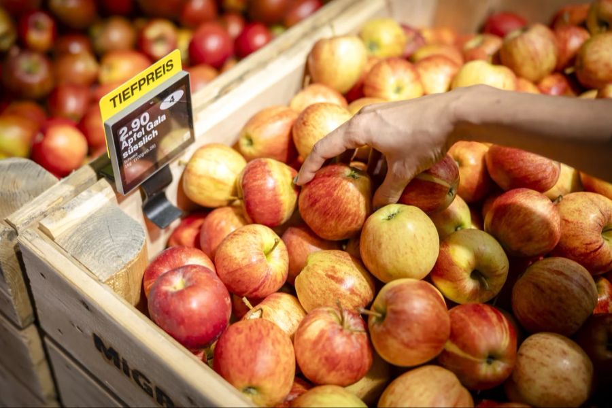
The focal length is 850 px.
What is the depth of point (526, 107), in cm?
65.7
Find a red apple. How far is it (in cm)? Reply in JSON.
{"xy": [190, 305], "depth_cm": 69.6}
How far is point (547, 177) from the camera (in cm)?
80.2
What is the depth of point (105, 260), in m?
0.733
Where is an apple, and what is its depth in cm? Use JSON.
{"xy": [554, 296], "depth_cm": 71.9}
